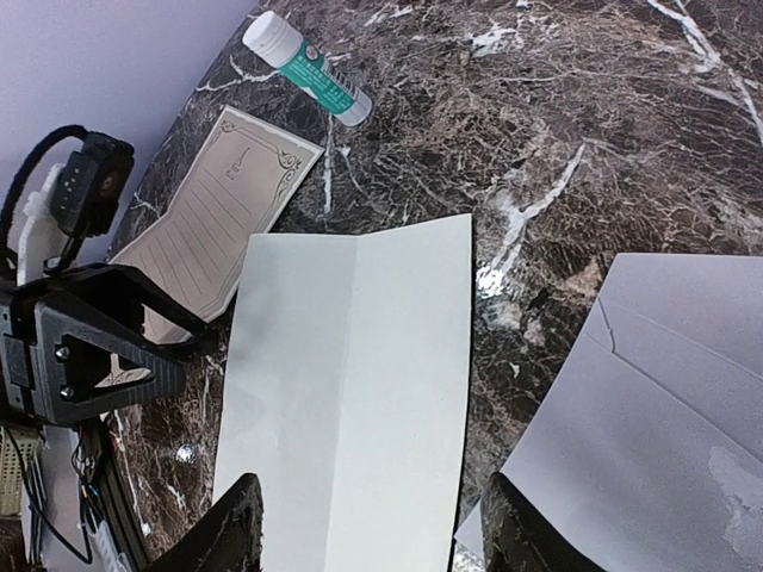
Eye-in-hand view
(1) Is the right half of the image free of the envelope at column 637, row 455?
Solution: No
(2) A person stands in front of the camera, facing it. Which of their hands, right or left, is nearer to the envelope?
Solution: Left
